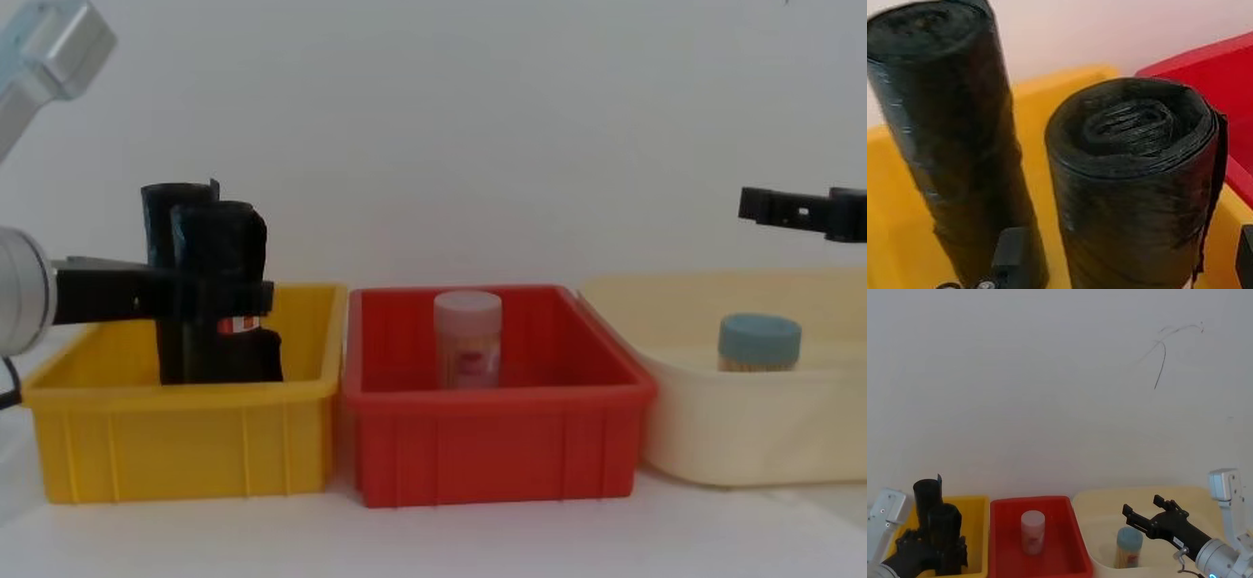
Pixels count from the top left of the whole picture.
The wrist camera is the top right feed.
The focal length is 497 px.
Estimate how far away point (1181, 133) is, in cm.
12.9
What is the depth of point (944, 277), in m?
0.295
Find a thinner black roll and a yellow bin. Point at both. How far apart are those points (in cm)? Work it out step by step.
Thinner black roll: pixel (943, 133), depth ≈ 18.1 cm
Yellow bin: pixel (867, 258), depth ≈ 23.9 cm
Difference across the image ≈ 8.0 cm
Depth difference = 23.9 - 18.1 = 5.8 cm
Total distance = √(difference across the image² + depth difference²) = √(8.0² + 5.8²) = 9.9 cm
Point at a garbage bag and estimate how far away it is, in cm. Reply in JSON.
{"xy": [1130, 209], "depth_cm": 12.6}
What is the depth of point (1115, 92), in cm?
14.3
